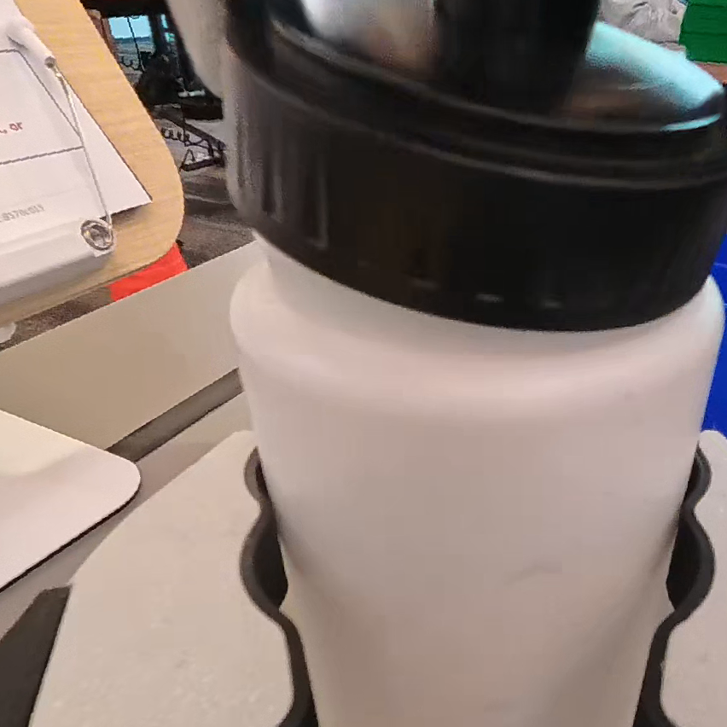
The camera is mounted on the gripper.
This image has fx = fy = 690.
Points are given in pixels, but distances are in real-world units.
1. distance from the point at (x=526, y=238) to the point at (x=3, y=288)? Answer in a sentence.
Measured point to point, the point at (x=526, y=238) and the point at (x=3, y=288) are 24cm apart.
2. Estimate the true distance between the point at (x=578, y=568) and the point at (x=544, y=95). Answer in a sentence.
The point at (x=578, y=568) and the point at (x=544, y=95) sit about 6cm from each other.
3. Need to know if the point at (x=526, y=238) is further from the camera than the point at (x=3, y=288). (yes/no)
No.
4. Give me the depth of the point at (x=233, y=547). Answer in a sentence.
From where the picture was taken, the point at (x=233, y=547) is about 10cm away.
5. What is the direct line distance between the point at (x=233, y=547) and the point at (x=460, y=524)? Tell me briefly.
The point at (x=233, y=547) and the point at (x=460, y=524) are 3cm apart.
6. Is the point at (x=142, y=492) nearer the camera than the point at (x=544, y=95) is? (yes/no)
No.
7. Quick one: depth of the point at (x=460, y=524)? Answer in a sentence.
Relative to the camera, the point at (x=460, y=524) sits at a depth of 8cm.
